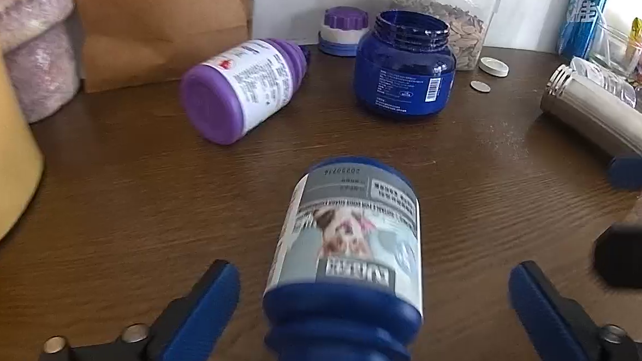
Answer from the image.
**Question:** Estimate the upright open blue jar's real width, not how big it looks in the image. (in millimeters) Leave out the unit.
**Answer:** 84

**Question:** Would you say the purple bottle or the grey label is farther from the camera?
**Answer:** purple bottle

**Question:** Could you figure out which of the upright open blue jar and the brown table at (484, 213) is farther away?
**Answer:** upright open blue jar

